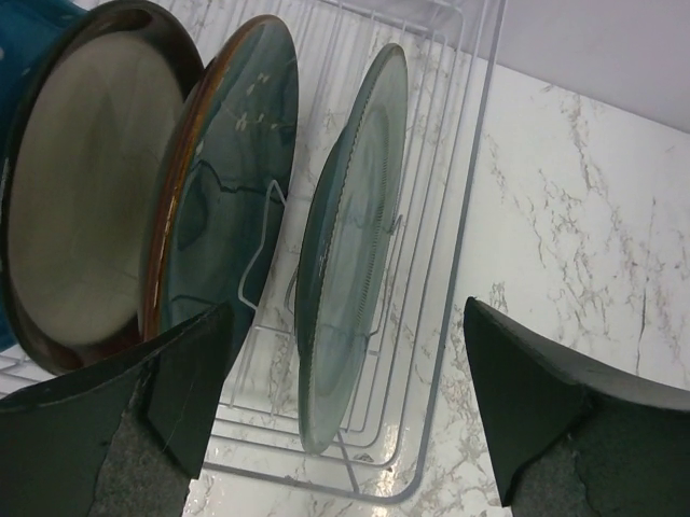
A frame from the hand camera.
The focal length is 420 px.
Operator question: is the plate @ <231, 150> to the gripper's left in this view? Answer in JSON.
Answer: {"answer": true}
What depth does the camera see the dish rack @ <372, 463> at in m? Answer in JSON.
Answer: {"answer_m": 0.344}
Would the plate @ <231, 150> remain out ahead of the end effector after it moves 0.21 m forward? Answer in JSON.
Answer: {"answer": false}
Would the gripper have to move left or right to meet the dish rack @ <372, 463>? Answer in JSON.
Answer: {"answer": "right"}
